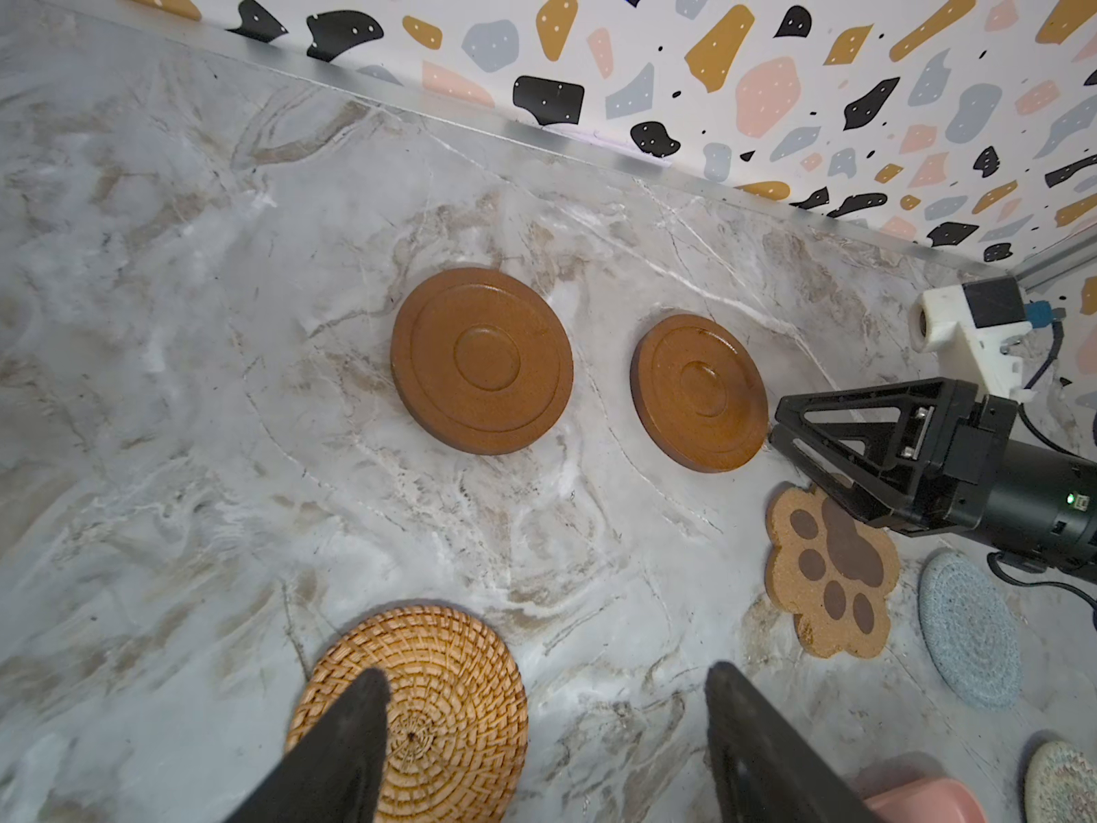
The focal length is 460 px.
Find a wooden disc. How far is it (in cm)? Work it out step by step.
Pixel: (481, 347)
Edges: (420, 285), (540, 436)
Apparent size = √((540 - 420)² + (436 - 285)²) = 193 px
True size ≈ 10.7 cm
Depth = focal length · true size / apparent size = 460 · 10.7 / 193 = 25.5 cm
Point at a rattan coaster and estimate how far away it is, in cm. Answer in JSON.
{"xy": [459, 724], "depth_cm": 21.6}
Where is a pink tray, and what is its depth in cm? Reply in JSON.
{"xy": [938, 798], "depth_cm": 29.8}
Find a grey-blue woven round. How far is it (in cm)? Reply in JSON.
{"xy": [971, 636], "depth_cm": 35.5}
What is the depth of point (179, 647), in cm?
19.3
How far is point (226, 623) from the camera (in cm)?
20.1
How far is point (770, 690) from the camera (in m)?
0.284
